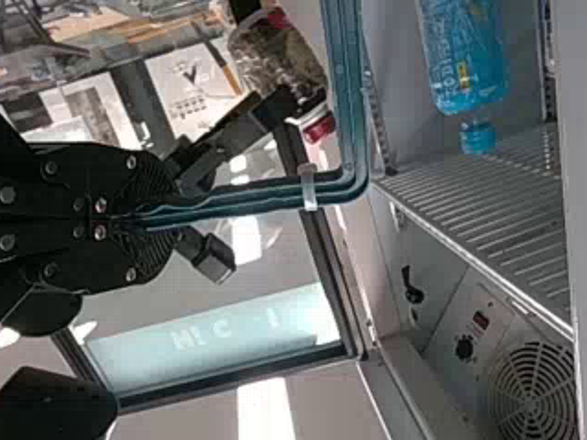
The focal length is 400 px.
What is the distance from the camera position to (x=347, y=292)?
680mm

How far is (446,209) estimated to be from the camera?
1.417ft

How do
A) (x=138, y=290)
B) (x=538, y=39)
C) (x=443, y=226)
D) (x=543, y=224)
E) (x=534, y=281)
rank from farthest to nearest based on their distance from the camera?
(x=138, y=290), (x=538, y=39), (x=443, y=226), (x=543, y=224), (x=534, y=281)

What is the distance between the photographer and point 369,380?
2.258ft

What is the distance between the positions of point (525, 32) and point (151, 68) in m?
0.570

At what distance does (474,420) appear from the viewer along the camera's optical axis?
54.3cm

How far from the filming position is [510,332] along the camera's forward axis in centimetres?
54.0

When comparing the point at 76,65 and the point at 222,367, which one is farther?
the point at 222,367

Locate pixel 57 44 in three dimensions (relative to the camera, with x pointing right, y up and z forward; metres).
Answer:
(-0.352, 0.262, 0.597)

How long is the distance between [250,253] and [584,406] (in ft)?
1.874

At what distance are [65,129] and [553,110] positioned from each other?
780mm

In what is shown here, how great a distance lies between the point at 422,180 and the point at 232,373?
51.1 centimetres

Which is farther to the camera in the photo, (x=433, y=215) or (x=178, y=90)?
(x=178, y=90)

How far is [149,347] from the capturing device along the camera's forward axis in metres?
0.759

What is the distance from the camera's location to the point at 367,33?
54.8 cm

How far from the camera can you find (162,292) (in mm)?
720

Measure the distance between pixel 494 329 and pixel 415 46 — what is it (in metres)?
0.426

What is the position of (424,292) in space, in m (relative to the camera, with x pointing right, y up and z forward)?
(0.224, -0.124, 0.671)

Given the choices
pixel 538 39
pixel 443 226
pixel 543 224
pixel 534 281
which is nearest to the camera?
pixel 534 281

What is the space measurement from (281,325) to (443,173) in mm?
400

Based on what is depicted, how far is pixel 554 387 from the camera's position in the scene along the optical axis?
0.451 metres

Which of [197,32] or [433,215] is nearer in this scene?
[433,215]

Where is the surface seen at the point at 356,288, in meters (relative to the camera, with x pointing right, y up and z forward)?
(0.109, -0.119, 0.684)
